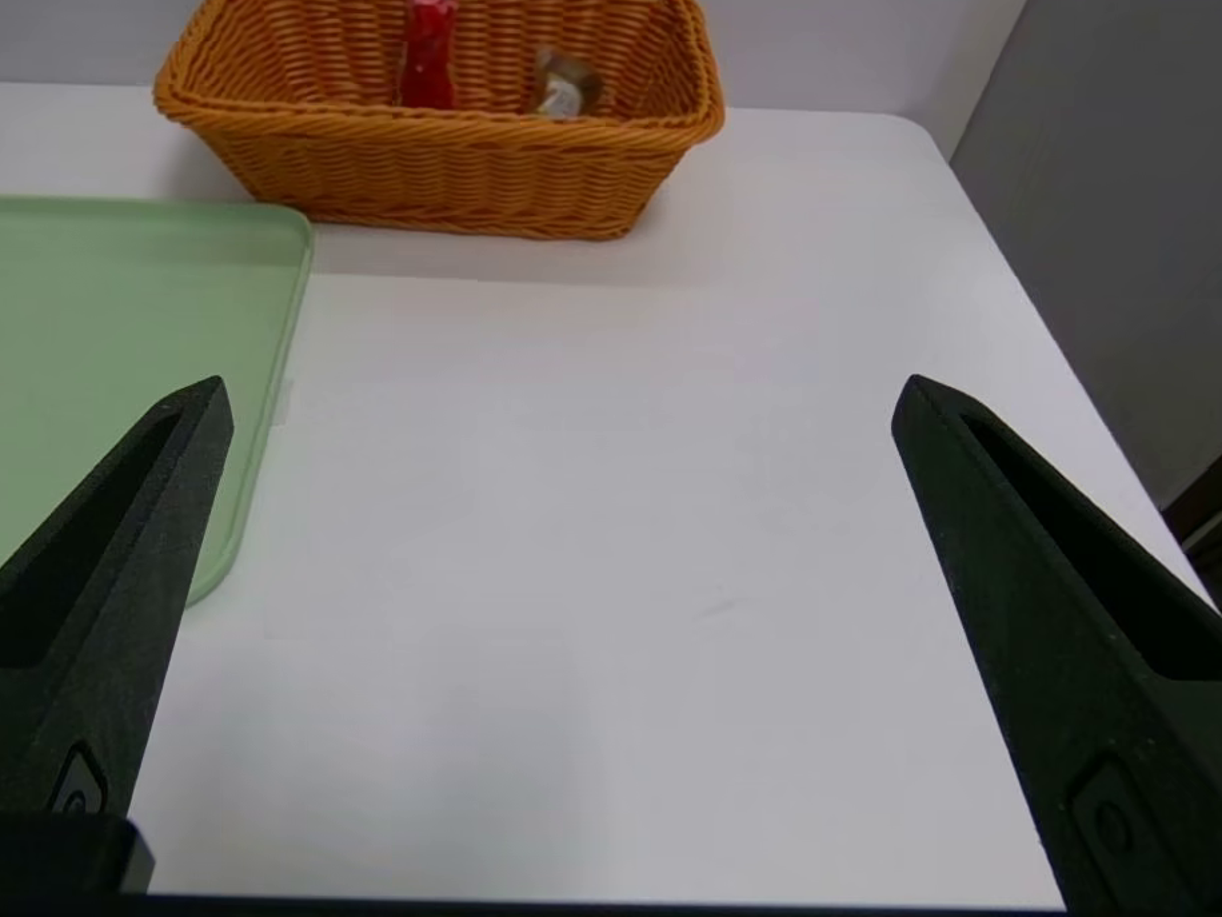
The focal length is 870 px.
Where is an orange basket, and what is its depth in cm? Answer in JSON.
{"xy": [279, 74], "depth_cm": 55.6}
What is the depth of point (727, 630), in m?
0.336
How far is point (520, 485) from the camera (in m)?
0.379
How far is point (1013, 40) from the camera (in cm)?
60.9
